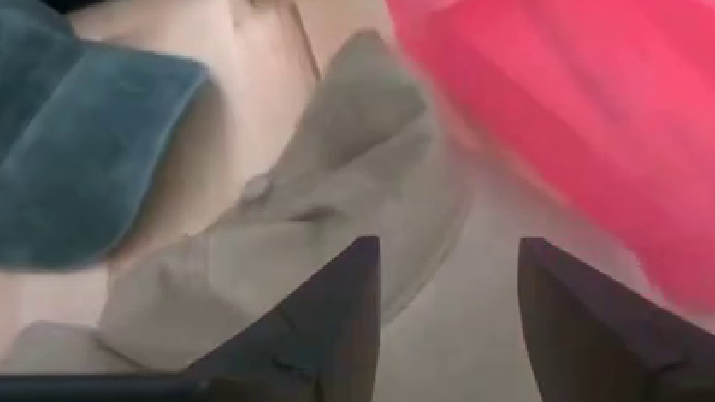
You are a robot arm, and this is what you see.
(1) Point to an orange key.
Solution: Not in this picture
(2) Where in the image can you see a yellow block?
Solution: No yellow block in this image
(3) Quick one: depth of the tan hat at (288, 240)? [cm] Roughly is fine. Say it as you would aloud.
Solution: Twenty-four centimetres
